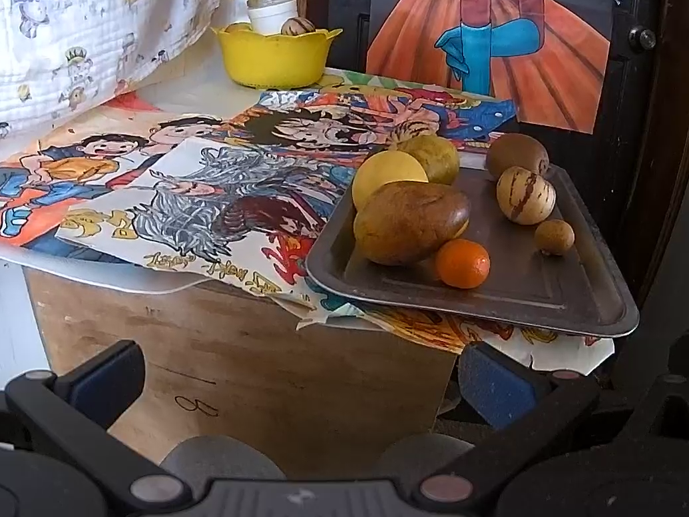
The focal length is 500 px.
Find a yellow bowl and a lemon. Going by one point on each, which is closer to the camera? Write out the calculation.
Yellow bowl: pixel (255, 58), depth ≈ 74.3 cm
Lemon: pixel (384, 167), depth ≈ 34.2 cm
Compare the depths: 34.2 < 74.3
Closer: lemon
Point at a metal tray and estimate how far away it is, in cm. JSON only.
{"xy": [576, 293], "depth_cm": 28.3}
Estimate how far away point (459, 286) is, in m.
0.282
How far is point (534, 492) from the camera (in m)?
0.053
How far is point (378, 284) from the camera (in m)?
0.292
